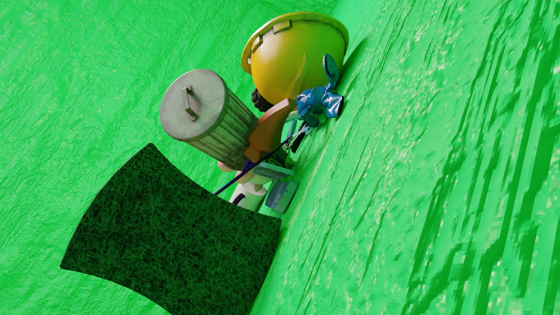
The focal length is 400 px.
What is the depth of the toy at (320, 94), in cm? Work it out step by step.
Edges: (335, 61), (298, 118)
Actual span ≈ 11.8 cm
Apparent span = sqrt((335 - 298)^2 + (118 - 61)^2) = 68 px
Distance from the camera = focal length * actual span / apparent span = 400 * 11.8 / 68 = 69.4 cm
